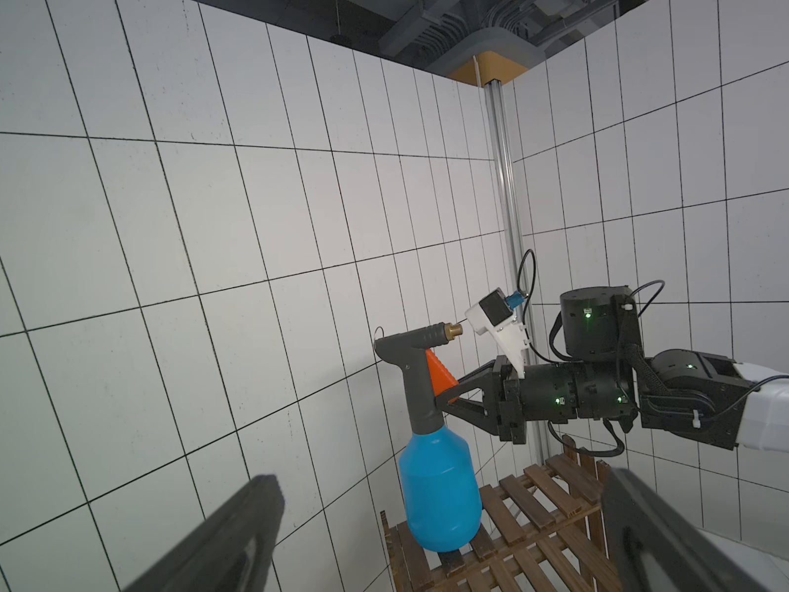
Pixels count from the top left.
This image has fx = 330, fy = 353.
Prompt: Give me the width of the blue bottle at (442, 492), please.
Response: 8.5 centimetres

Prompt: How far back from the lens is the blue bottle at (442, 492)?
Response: 36.6 centimetres

